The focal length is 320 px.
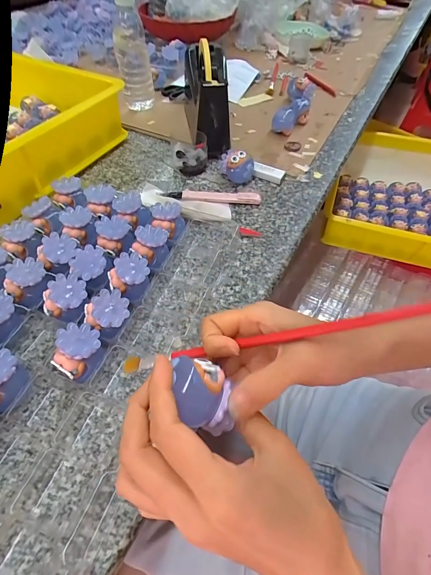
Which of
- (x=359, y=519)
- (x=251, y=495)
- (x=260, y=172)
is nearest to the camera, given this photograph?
(x=251, y=495)

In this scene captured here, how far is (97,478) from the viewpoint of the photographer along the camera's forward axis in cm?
25.7

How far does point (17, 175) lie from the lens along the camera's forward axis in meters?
0.406

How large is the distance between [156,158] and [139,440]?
0.473 meters

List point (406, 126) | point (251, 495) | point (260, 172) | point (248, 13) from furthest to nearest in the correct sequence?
point (406, 126), point (248, 13), point (260, 172), point (251, 495)

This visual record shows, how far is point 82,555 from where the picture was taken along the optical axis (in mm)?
229

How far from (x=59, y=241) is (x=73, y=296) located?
0.081m

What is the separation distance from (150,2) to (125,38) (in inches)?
17.54

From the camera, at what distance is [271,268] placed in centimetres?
39.2

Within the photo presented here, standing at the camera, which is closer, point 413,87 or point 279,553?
point 279,553

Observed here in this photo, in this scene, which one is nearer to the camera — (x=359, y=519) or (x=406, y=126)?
(x=359, y=519)

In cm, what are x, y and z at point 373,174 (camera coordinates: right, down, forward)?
(44.3, -31.6, 89.0)

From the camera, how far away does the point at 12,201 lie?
42.2cm

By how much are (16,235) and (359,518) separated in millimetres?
447

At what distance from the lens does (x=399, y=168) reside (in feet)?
2.883

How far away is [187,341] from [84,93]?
0.489m

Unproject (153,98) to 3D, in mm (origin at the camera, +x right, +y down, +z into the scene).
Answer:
(-127, -384, 638)

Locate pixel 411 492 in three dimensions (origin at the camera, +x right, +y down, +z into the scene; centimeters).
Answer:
(16.7, 17.5, 27.7)

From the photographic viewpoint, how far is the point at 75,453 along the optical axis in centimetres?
26.9

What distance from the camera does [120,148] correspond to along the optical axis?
55.2 cm

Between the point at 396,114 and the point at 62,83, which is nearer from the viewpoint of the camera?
the point at 62,83

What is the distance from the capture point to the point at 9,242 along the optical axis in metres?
0.355

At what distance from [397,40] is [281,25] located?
39.0cm
